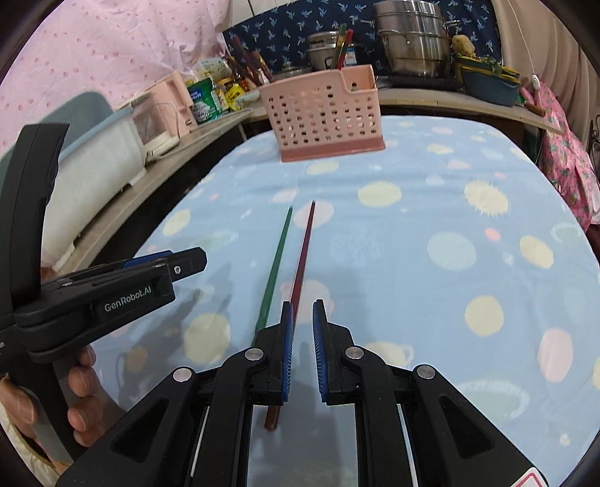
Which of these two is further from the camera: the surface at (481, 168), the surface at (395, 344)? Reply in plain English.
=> The surface at (481, 168), I'd say.
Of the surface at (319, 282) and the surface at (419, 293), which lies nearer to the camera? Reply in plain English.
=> Closer: the surface at (419, 293)
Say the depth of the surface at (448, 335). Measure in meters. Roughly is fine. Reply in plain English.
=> The camera is 0.13 metres from the surface at (448, 335).
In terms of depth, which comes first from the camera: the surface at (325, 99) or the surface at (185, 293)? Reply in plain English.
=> The surface at (185, 293), I think.
